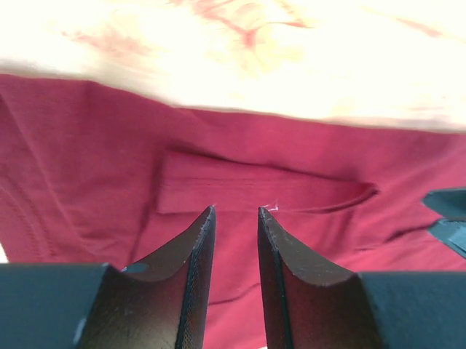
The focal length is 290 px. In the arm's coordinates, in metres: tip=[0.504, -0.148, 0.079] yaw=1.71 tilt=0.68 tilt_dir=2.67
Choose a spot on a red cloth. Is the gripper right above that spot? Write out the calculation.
Red cloth: pixel (109, 170)
Spot straight below the gripper: (203, 184)
Offset right in the picture: about -0.057 m
Offset up in the picture: about 0.016 m
Picture right, in the arm's axes = (cos(yaw), sin(yaw)) = (cos(1.71), sin(1.71)) = (-0.139, 0.990)
Picture up, in the arm's axes = (-sin(yaw), cos(yaw)) = (-0.990, -0.139)
Move = offset right * picture right + offset up * picture up = -0.057 * (-0.139, 0.990) + 0.016 * (-0.990, -0.139) = (-0.008, -0.059) m
New position = tip + move = (0.504, -0.148) + (-0.008, -0.059) = (0.496, -0.207) m
Length of the move = sqrt((-0.008)^2 + (-0.059)^2) = 0.060 m
Lined up (within 0.02 m)? 0.060 >= 0.02, so no
